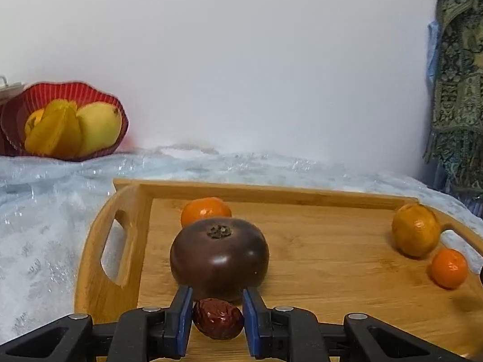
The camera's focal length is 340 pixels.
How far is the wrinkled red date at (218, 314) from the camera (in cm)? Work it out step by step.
True size ≈ 1.7 cm
Endpoints: (218, 299), (218, 340)
Size in the image = 340 − 299 = 41 px
Distance = focal length × true size / size in the image = 340 × 1.7 / 41 = 14.1 cm
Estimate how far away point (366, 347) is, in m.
0.076
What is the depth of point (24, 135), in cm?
45.4
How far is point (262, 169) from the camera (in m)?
0.514
